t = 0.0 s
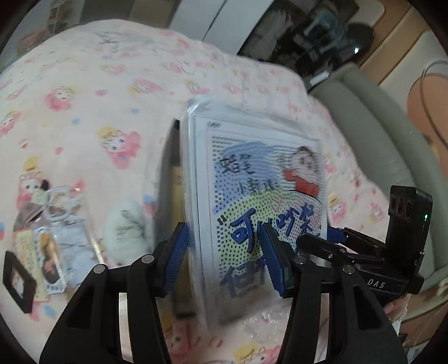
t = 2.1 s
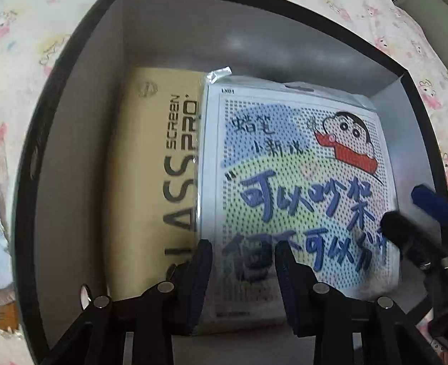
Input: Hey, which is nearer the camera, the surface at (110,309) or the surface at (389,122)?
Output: surface at (110,309)
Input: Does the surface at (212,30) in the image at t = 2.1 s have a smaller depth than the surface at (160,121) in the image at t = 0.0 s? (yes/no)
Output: yes
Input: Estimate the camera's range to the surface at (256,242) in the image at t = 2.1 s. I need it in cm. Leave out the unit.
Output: 13
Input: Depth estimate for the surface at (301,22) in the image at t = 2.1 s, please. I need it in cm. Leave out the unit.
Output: 13
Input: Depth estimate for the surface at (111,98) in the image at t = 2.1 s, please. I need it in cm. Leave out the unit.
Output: 14
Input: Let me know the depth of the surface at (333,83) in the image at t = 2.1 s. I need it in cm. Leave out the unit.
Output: 20
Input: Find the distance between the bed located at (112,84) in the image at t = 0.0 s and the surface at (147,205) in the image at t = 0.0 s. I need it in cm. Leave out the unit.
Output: 36
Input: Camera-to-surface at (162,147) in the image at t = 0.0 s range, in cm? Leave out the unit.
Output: 32
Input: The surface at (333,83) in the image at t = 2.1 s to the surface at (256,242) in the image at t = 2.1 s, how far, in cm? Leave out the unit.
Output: 19
